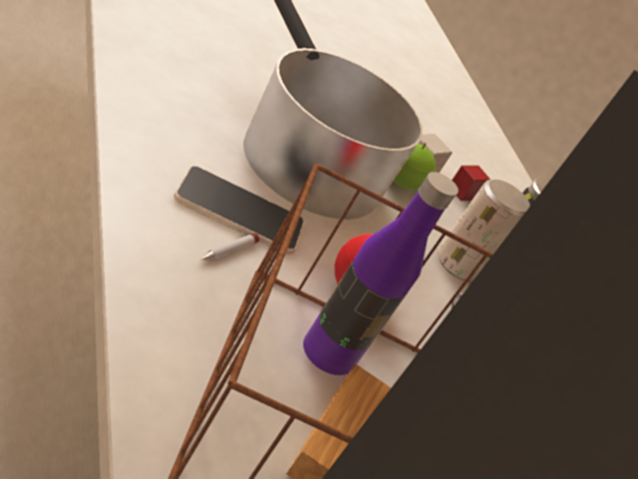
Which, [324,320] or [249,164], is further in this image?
[249,164]

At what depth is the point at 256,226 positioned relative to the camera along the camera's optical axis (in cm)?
94.6

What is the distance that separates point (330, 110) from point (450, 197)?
0.47 m

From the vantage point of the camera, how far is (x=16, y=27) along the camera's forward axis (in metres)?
2.25

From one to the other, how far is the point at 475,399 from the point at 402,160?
29.61 inches

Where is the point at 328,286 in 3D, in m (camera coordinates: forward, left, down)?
(0.935, -0.011, 0.053)

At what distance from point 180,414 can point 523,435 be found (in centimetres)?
46.6

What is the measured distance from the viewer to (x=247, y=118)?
3.679 feet

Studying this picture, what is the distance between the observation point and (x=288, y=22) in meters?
1.11

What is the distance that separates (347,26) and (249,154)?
54.4cm

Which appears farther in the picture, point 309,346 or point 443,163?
point 443,163

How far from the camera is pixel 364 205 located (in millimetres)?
1044

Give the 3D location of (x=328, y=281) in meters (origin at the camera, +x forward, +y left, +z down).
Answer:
(0.942, -0.011, 0.047)

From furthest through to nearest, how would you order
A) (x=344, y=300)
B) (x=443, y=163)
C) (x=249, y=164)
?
(x=443, y=163) > (x=249, y=164) > (x=344, y=300)

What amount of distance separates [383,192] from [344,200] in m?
0.06

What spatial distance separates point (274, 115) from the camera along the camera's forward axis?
0.99 metres

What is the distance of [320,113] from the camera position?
115.9 cm

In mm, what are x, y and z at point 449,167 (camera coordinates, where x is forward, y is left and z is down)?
(1271, -197, -110)

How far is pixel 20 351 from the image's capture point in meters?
1.51

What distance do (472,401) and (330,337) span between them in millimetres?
534

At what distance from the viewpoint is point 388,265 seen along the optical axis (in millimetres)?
754

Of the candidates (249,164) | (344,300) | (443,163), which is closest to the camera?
(344,300)
